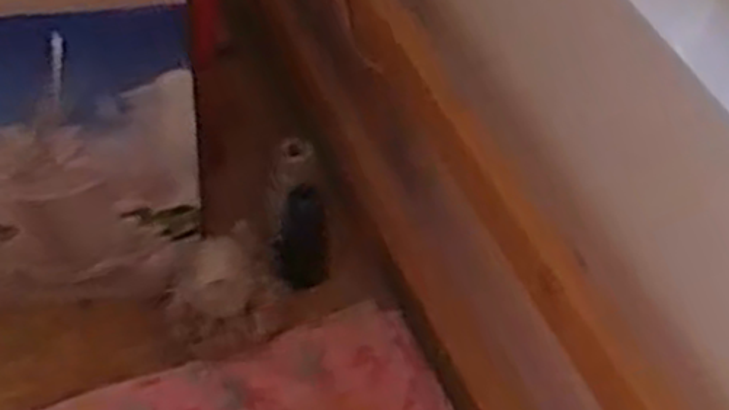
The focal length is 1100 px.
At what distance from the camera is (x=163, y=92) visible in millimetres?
823

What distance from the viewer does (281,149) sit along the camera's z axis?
100.0 centimetres

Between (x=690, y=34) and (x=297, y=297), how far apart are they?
1.436ft

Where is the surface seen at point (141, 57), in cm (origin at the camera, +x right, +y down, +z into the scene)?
(-16.3, -10.8, 79.5)

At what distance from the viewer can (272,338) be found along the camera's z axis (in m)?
0.979

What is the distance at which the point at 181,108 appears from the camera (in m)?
0.838

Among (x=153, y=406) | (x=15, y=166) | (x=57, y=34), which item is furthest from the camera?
(x=153, y=406)

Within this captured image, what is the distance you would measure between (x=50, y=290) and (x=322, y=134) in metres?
0.280

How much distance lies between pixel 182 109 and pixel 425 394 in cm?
31.9

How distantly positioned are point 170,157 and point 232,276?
0.109 meters

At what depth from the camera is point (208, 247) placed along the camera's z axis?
889mm

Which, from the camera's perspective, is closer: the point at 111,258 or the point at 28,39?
the point at 28,39

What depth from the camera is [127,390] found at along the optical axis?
0.946 metres

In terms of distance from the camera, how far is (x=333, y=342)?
3.224 ft

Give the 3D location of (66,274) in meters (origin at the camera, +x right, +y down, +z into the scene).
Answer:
(-0.263, 0.061, 0.958)

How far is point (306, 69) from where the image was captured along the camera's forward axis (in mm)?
993

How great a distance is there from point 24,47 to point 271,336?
353 mm

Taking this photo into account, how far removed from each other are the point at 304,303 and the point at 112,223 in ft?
0.632

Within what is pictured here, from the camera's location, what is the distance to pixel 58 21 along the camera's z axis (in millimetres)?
758

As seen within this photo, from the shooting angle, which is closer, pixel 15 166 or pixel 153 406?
pixel 15 166

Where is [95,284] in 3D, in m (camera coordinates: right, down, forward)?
(-0.240, 0.071, 0.972)

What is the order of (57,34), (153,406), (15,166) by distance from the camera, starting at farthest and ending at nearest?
(153,406) > (15,166) > (57,34)

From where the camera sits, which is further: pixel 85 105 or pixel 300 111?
pixel 300 111
